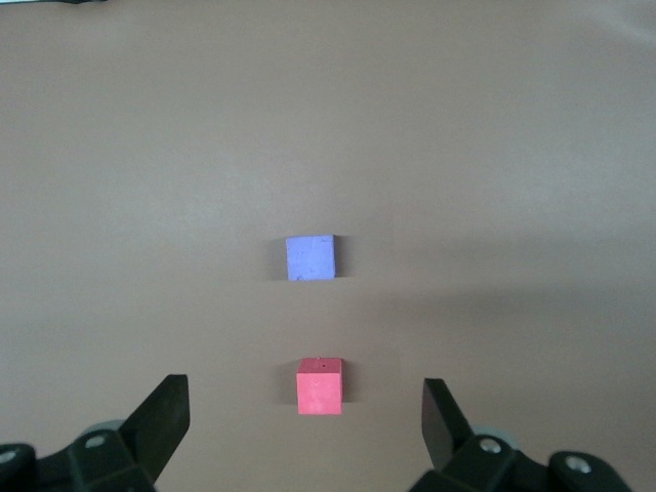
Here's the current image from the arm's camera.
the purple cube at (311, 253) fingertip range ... 37 centimeters
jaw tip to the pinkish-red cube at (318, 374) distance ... 39 centimeters
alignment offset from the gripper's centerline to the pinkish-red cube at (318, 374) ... 1 centimeter to the left / 14 centimeters down
